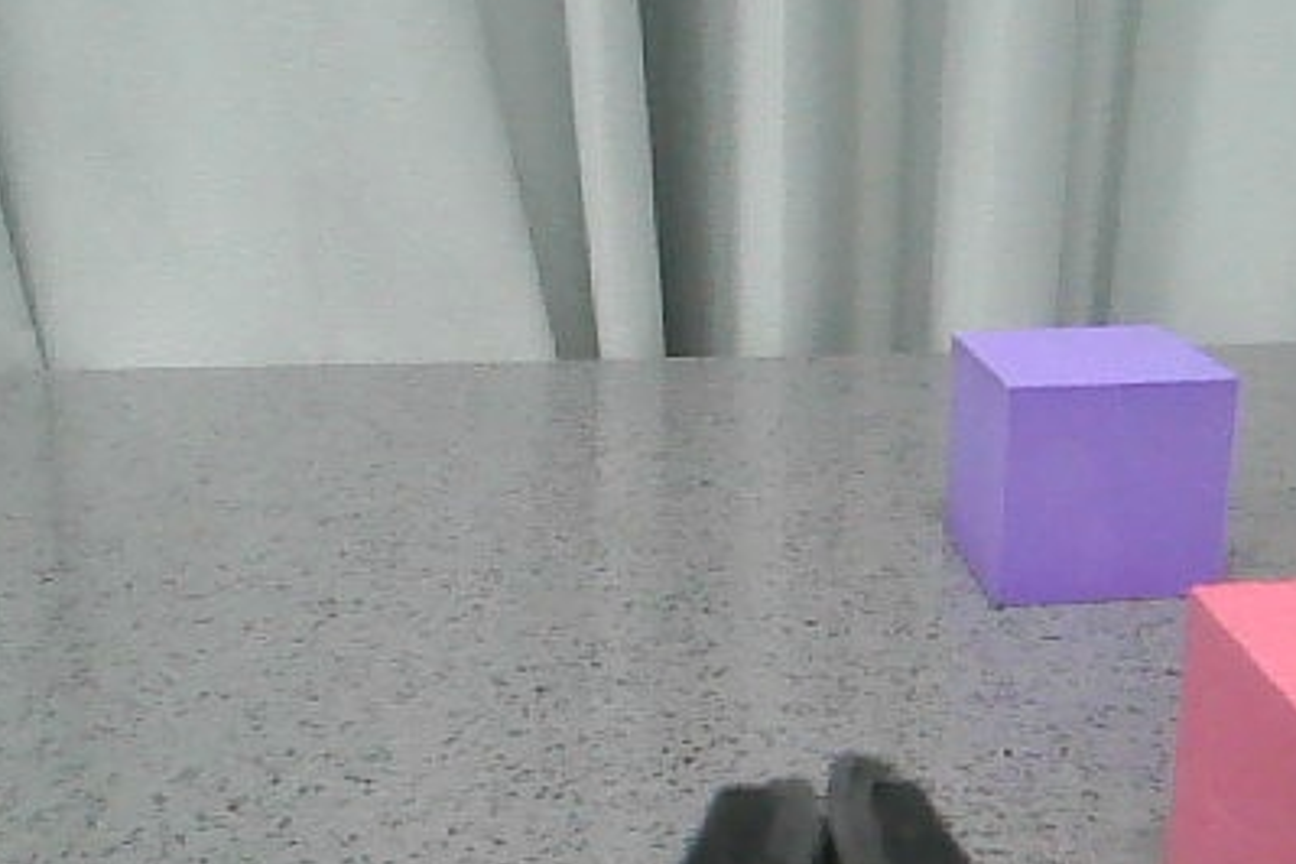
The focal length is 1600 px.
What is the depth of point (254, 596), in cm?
42.1
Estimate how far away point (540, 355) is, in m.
0.646
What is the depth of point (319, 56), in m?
0.591
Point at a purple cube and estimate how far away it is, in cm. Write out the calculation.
Location: (1089, 430)
Edges: (950, 464), (1229, 464)
Size in the image = 1229 - 950 = 279 px
Physical size ≈ 7.7 cm
Distance = focal length × physical size / size in the image = 1600 × 7.7 / 279 = 44.2 cm
